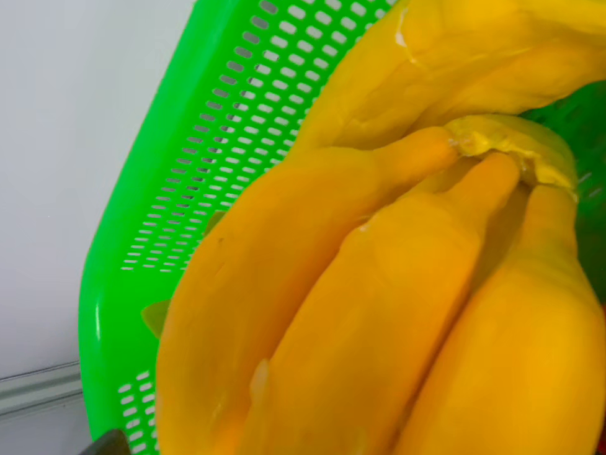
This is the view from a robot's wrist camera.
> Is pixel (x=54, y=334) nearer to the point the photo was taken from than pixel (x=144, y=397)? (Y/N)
N.
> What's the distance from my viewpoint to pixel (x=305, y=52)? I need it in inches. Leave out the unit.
7.7
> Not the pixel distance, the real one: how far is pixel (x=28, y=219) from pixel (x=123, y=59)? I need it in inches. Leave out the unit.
5.9
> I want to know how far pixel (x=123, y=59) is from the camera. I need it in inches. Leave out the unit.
11.2
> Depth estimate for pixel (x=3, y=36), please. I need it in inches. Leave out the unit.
9.8
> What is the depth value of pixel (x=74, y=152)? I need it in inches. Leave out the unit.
12.7
